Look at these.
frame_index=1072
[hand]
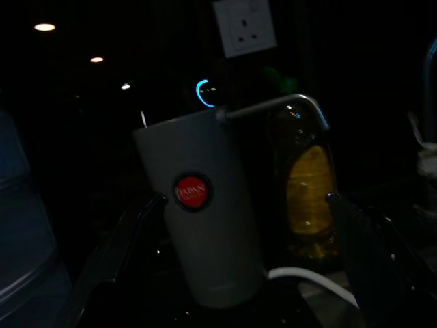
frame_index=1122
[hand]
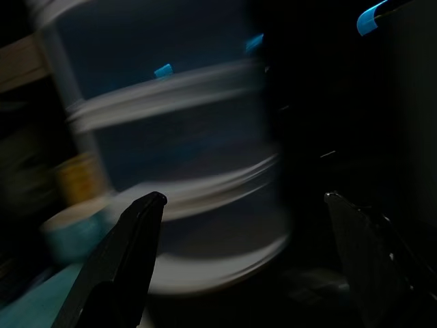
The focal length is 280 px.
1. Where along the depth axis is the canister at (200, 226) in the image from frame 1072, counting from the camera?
0.316 metres
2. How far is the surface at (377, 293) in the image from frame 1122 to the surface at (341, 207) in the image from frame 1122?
0.029 metres
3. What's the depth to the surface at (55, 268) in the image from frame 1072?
0.345 metres
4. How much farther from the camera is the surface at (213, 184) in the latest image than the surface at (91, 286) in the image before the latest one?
0.276 metres
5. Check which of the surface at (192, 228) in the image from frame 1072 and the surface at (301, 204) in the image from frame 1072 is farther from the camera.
The surface at (301, 204) in the image from frame 1072
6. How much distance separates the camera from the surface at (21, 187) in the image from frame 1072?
0.320 metres
